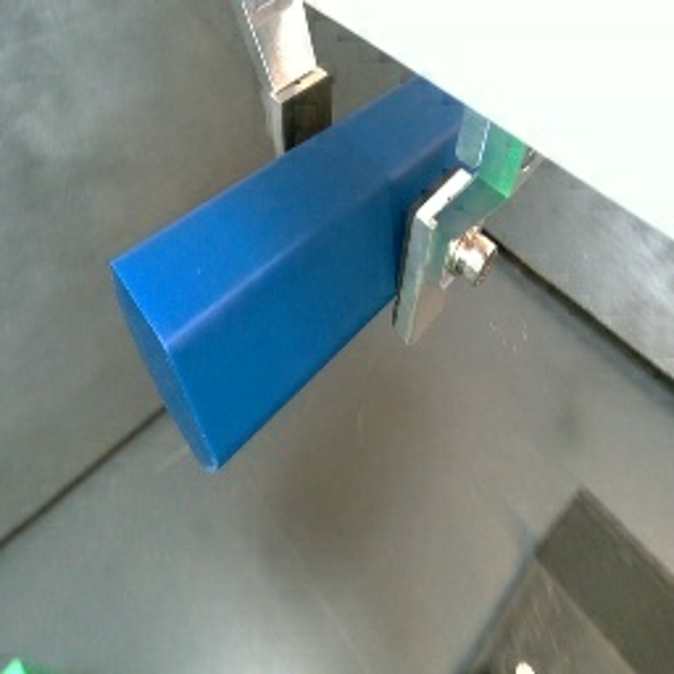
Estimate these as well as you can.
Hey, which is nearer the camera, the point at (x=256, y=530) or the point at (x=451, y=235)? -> The point at (x=451, y=235).
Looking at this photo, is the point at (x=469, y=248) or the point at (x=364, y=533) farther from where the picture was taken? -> The point at (x=364, y=533).
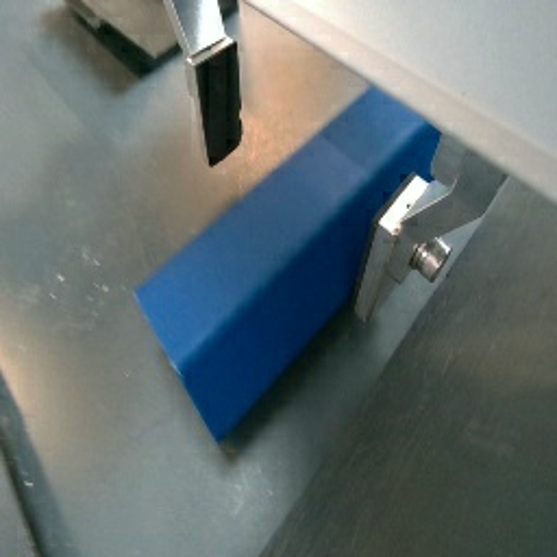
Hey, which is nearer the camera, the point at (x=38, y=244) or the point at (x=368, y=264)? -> The point at (x=368, y=264).
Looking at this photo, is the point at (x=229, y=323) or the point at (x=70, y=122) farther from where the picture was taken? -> The point at (x=70, y=122).
